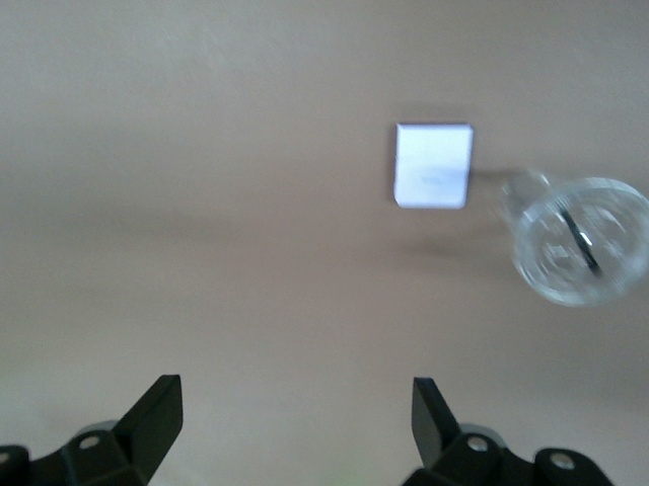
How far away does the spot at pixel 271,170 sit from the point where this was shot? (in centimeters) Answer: 45.5 centimeters
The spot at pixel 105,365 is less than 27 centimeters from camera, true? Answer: nope
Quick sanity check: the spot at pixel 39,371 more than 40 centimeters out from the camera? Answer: yep
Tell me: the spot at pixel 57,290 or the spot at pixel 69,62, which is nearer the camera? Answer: the spot at pixel 69,62
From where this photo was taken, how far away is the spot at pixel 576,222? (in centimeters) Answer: 29.3 centimeters
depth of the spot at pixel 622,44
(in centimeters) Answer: 36.4 centimeters
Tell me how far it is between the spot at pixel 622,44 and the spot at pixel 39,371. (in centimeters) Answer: 87.8 centimeters
